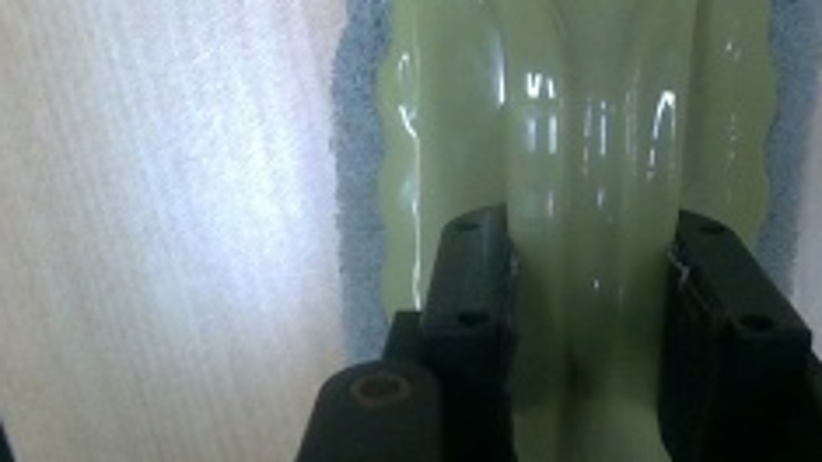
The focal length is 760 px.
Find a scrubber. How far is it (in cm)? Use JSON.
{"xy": [582, 47], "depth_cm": 8.7}
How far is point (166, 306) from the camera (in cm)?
16.8
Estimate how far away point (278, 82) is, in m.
0.156
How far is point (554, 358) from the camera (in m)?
0.093
